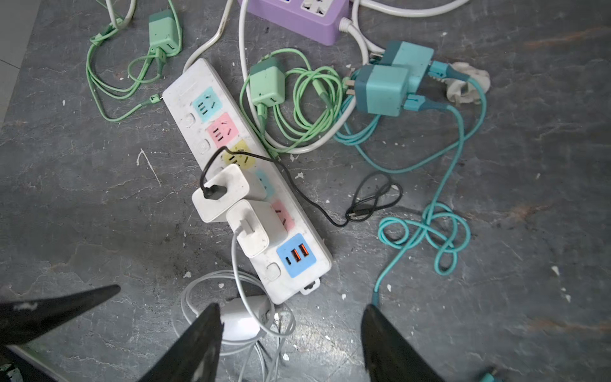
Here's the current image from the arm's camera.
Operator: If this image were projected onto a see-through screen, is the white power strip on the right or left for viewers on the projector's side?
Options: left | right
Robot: left
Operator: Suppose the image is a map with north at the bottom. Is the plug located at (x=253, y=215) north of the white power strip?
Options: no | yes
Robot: yes
